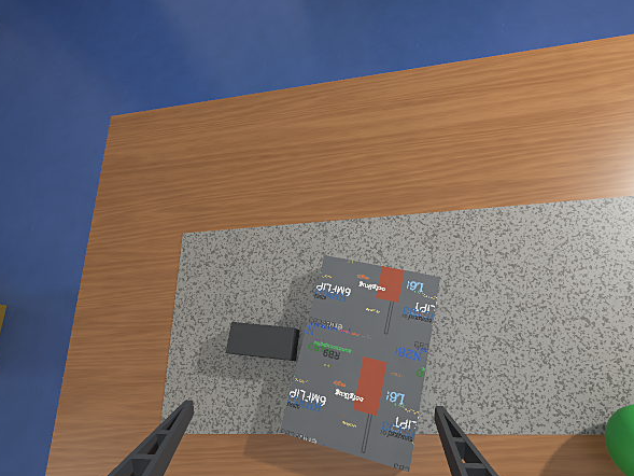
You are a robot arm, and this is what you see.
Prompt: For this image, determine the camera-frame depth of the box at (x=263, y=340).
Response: ~0.417 meters

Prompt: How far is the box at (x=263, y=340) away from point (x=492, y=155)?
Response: ~0.347 meters

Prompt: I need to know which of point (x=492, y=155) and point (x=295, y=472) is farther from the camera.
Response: point (x=492, y=155)

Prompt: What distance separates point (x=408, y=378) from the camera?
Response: ~0.375 meters

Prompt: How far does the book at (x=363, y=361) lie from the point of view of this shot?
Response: ~0.389 meters

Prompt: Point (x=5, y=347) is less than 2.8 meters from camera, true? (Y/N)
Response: Y

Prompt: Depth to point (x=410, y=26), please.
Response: ~1.550 meters

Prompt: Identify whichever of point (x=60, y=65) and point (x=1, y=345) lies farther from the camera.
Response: point (x=60, y=65)

